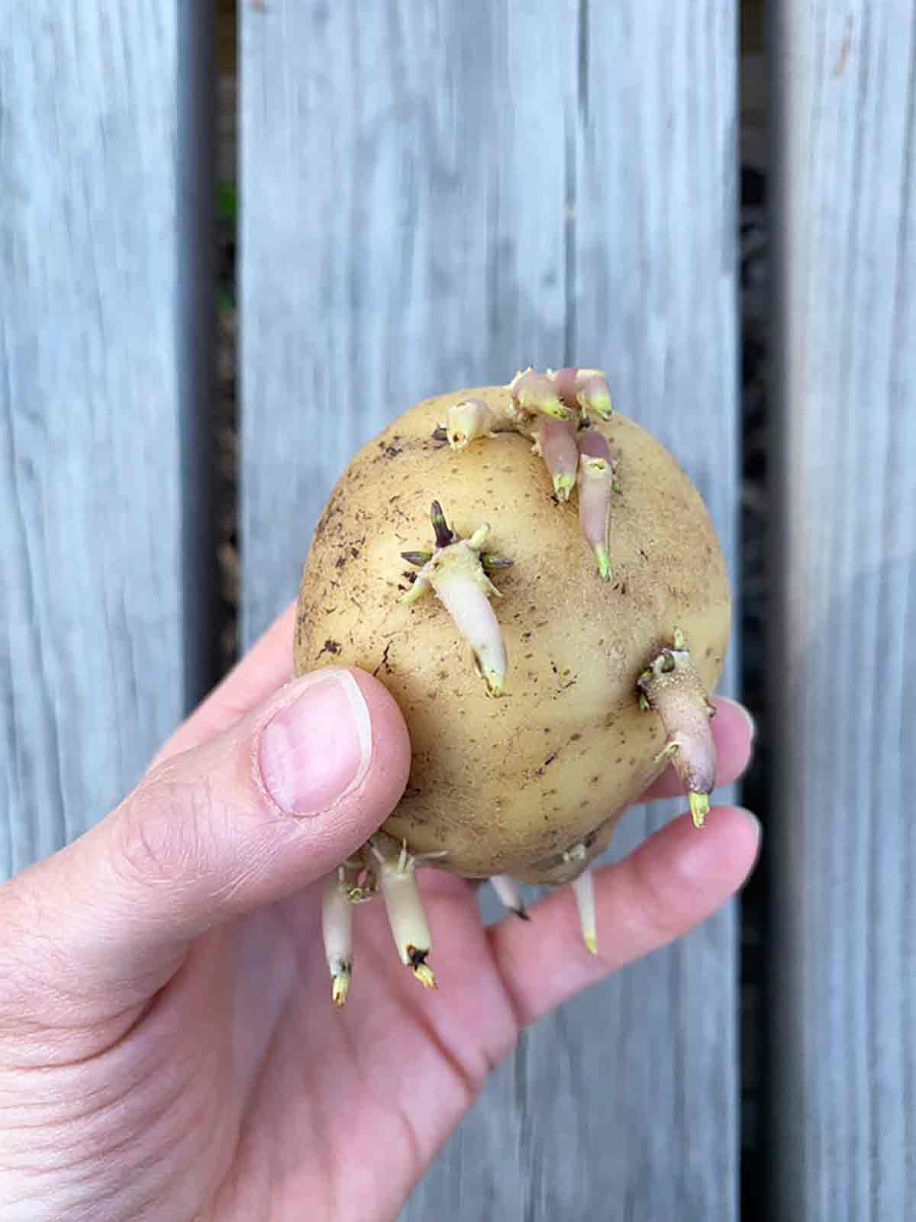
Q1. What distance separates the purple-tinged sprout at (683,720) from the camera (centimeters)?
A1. 19.8 cm

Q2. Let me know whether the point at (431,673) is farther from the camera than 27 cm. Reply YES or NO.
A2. NO

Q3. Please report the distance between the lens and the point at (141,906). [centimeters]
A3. 20.5 cm

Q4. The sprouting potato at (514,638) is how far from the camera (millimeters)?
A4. 202 mm

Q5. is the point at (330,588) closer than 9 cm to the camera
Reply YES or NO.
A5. NO

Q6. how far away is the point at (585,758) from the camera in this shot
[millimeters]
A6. 209 mm

